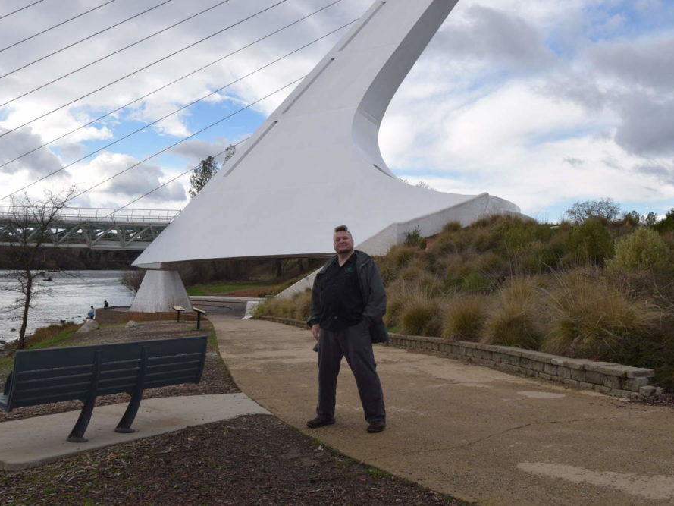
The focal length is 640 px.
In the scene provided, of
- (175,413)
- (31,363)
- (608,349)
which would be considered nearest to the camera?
(31,363)

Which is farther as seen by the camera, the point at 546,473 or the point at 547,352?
the point at 547,352

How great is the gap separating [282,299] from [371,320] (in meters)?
14.2

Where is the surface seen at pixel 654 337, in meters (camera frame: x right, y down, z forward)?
(3.02, 0.80, 6.00)

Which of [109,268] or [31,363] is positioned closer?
[31,363]

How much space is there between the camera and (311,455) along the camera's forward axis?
3.98 meters

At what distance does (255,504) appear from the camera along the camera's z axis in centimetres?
315

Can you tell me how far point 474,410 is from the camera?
5.24 meters

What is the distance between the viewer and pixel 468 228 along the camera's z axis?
18612mm

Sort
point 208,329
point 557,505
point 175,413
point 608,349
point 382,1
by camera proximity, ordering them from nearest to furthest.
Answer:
point 557,505
point 175,413
point 608,349
point 208,329
point 382,1

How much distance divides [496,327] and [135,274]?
50639 millimetres

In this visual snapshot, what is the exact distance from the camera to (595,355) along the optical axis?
20.6 feet

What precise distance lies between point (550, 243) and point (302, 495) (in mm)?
11761

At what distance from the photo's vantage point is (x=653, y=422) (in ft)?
15.0

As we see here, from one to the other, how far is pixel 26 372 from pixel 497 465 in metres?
2.79

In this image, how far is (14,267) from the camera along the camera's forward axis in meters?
23.2

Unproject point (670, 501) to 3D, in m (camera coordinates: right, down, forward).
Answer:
(1.61, 1.20, 3.04)

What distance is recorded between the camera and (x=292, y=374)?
7.40m

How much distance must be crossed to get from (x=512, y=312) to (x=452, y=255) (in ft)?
24.8

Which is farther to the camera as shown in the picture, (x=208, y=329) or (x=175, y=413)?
(x=208, y=329)

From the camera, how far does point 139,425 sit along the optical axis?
179 inches

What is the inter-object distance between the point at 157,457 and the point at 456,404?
2.66 meters

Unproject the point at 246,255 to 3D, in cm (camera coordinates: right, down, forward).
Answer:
(-298, 8, 2108)
